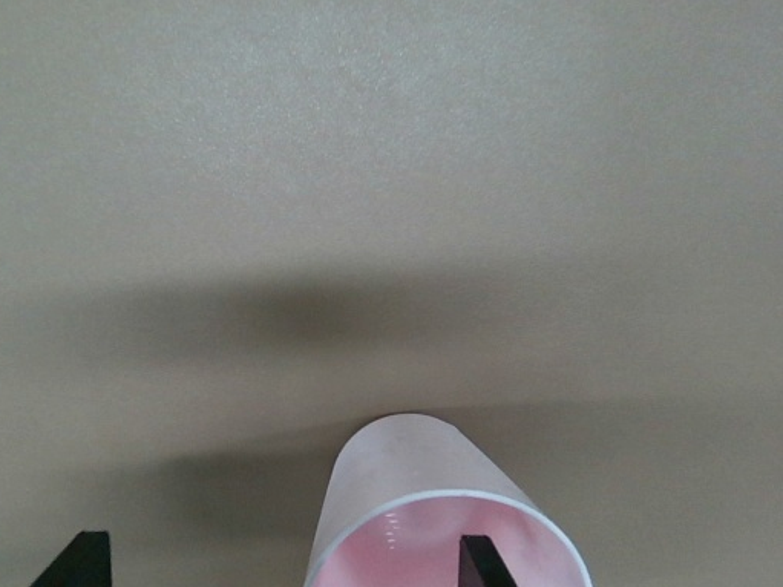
In the eye-in-hand camera, how far vertically is the cup located at (414,486) from the gripper's approach line? Roughly is fine. Write numbers in words.
Answer: Up two centimetres
If I wanted my jaws lined up with the cup located at (414,486), how far would I slide sideways? Roughly is fine. Write numbers in words.
Answer: Right three centimetres
